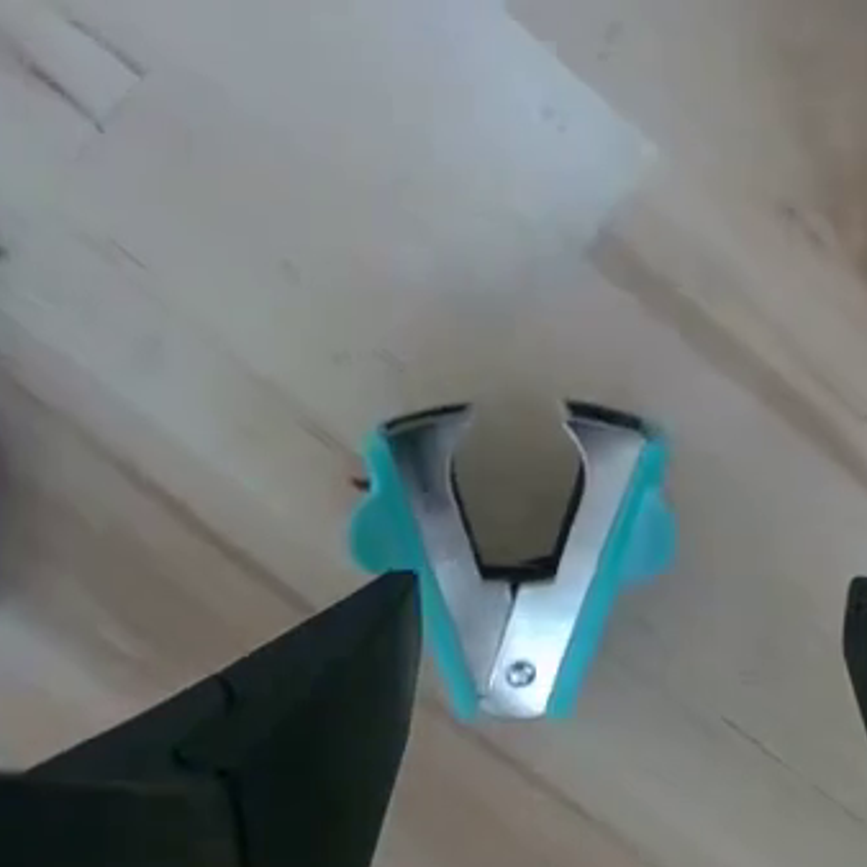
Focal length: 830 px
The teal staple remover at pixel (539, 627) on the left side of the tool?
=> Yes.
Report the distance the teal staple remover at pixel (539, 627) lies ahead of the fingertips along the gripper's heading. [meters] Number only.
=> 0.019
